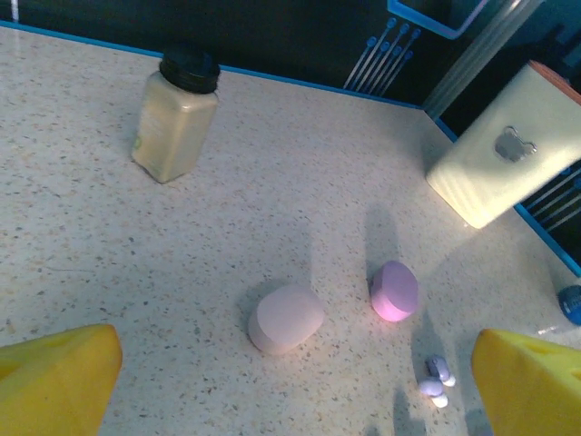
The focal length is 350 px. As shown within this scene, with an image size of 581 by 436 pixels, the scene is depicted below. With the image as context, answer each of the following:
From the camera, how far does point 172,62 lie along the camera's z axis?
24.3 centimetres

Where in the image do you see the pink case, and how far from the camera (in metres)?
[286, 318], 0.249 metres

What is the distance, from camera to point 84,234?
247 millimetres

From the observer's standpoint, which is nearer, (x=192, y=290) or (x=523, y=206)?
(x=192, y=290)

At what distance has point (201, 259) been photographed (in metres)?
0.278

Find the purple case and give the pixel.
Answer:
(395, 291)

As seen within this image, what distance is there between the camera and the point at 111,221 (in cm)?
26.3

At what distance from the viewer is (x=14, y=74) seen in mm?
313

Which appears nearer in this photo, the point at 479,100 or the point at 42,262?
the point at 42,262

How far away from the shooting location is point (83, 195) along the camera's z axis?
0.266 metres

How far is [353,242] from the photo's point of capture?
37.7 centimetres

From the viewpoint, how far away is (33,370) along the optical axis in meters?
0.067

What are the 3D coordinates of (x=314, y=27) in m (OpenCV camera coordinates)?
(0.038, -0.296, 0.549)

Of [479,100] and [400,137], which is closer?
[400,137]

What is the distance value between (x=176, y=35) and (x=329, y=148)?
255 millimetres

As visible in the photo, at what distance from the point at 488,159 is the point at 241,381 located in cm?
43.9

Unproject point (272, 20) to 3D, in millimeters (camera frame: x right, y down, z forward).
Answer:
(-26, -286, 510)

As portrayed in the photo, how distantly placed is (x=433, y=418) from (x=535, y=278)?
347mm

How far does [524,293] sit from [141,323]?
1.576 ft
